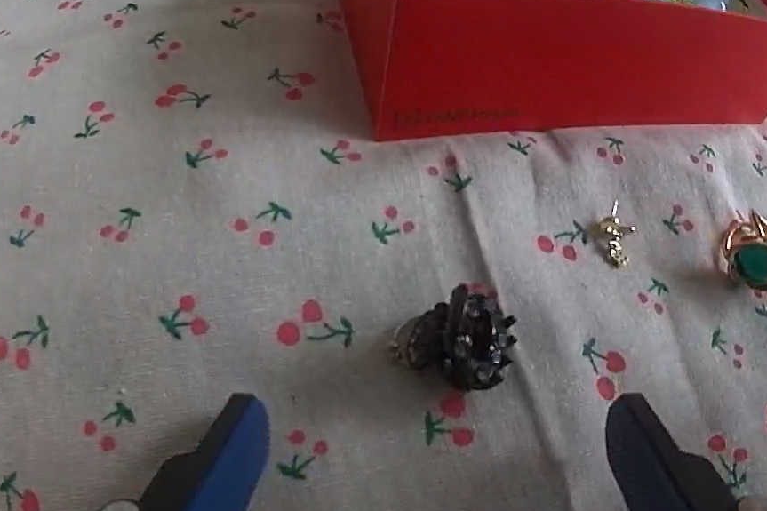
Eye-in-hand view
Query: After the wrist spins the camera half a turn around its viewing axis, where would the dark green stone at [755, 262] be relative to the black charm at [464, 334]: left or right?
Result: Left
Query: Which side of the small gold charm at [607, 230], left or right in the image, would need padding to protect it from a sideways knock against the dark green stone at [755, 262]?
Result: Right
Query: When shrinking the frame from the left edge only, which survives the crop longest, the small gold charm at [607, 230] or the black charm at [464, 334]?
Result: The small gold charm
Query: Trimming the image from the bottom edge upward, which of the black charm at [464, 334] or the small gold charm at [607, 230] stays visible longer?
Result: The small gold charm
